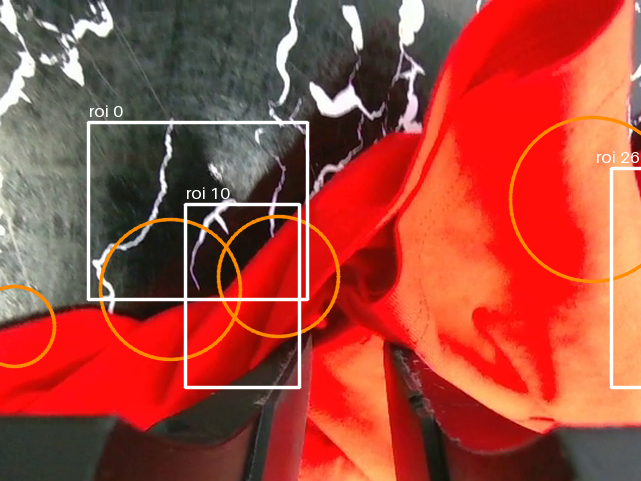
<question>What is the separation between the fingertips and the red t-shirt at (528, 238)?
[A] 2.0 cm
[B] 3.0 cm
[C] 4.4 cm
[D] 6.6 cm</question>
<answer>D</answer>
